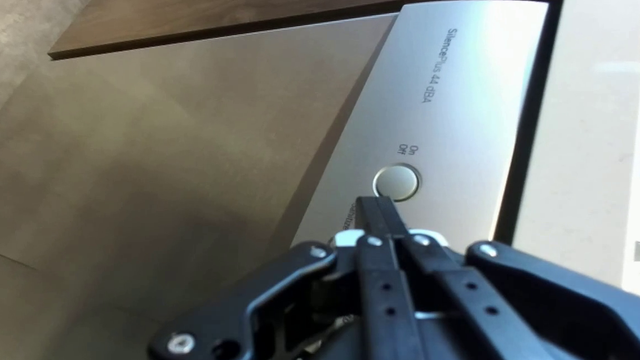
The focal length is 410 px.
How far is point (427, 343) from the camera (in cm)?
8.7
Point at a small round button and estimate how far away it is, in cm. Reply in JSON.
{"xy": [397, 178], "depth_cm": 21.4}
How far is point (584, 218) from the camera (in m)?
0.17
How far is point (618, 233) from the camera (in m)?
0.16
